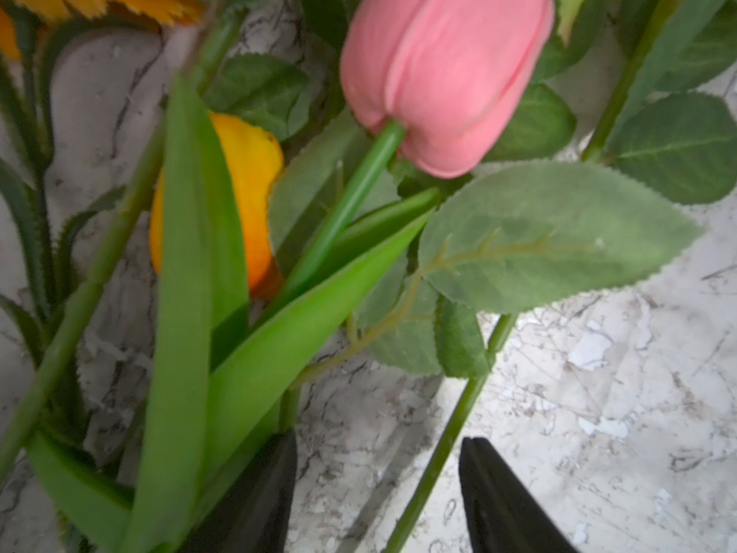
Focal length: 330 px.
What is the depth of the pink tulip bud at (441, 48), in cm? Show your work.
Actual size ≈ 3.6 cm
Opposite edges: (357, 9), (526, 87)
Size in the image = √((526 - 357)² + (87 - 9)²) = 186 px
Distance from the camera = focal length · actual size / size in the image = 330 · 3.6 / 186 = 6.4 cm
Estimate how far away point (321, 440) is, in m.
0.112
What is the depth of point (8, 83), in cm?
8.6
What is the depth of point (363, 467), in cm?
11.4
